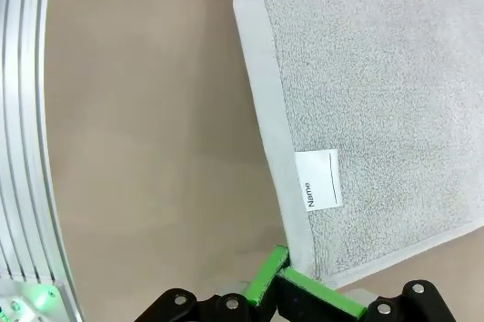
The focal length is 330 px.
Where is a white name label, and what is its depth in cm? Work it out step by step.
Position in the image: (317, 178)
Opposite edges: (316, 150), (321, 209)
Size in the image = √((321 − 316)² + (209 − 150)²) = 59 px
Physical size ≈ 3.9 cm
Distance = focal length × physical size / size in the image = 330 × 3.9 / 59 = 21.8 cm
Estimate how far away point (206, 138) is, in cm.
20.6
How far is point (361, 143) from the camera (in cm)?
21.4
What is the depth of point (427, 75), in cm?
20.9
